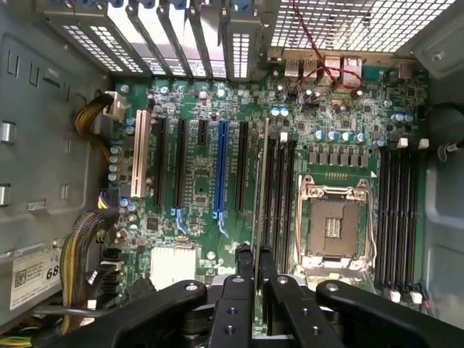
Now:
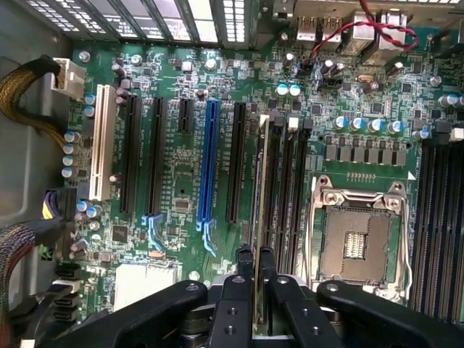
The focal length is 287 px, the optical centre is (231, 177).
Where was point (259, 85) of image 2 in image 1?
[258, 109]
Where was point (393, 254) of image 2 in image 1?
[362, 233]
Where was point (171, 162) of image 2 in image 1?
[192, 167]
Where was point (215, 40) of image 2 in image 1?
[224, 75]
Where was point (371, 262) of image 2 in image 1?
[346, 240]
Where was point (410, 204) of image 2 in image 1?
[373, 195]
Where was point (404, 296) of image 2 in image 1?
[371, 265]
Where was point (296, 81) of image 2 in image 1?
[285, 105]
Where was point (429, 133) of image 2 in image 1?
[385, 142]
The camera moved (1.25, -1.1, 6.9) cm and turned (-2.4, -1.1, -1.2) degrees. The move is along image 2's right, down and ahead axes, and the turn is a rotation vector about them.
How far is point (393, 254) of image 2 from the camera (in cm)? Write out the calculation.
Same point in image 1: (362, 233)
Lens distortion: small
Corrected for the turn = (362, 233) rotated by (2.4, 1.1, 1.2) degrees = (367, 224)
Disparity in y = 224 - 254 = -30 px
Pixels from centre = 224 - 177 = 47 px
Depth = (focal length * move down - pixels from centre * move ahead) / disparity = (287 * (-1.1) - 47 * 6.9) / (-30) = (-315.7 - 324.3) / (-30) = -640 / (-30) = 21.3 cm
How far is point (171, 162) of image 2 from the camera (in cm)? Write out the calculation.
Same point in image 1: (192, 167)
Lens distortion: small
Corrected for the turn = (192, 167) rotated by (2.4, 1.1, 1.2) degrees = (198, 154)
Disparity in x = 198 - 171 = 27 px
Pixels from centre = 198 - 231 = -33 px
Depth = (focal length * move right - pixels from centre * move ahead) / disparity = (287 * 1.25 - (-33) * 6.9) / 27 = (358.75 - (-227.7)) / 27 = 586.45 / 27 = 21.7 cm
